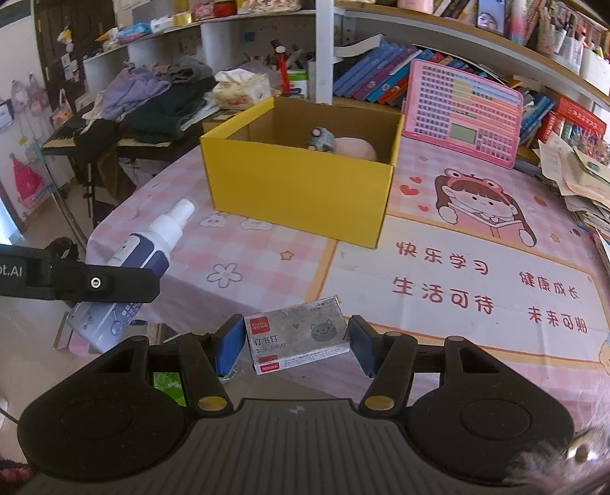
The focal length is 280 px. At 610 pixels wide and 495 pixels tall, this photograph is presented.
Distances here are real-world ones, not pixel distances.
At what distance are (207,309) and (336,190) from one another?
0.201m

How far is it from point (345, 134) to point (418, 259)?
0.839ft

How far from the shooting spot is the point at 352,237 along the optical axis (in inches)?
13.65

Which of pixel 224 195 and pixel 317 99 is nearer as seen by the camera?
pixel 224 195

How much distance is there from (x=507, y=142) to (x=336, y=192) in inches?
22.46

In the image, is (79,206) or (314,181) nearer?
(314,181)

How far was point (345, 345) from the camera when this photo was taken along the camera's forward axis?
0.129m

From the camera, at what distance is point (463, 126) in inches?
21.95

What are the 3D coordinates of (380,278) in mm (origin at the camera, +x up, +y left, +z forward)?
(-29, -98, 315)

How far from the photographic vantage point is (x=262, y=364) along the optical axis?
4.85 inches

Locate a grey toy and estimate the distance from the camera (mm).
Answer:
(322, 139), 378 mm

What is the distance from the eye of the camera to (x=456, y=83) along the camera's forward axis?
52.3 cm

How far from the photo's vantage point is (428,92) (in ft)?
1.828

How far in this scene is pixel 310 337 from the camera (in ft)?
0.434

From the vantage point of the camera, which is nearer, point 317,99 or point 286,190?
point 286,190

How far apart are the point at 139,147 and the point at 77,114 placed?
0.717 metres

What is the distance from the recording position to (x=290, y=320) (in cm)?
13.9

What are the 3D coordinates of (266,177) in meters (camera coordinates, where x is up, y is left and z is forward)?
(0.091, 0.033, 0.332)
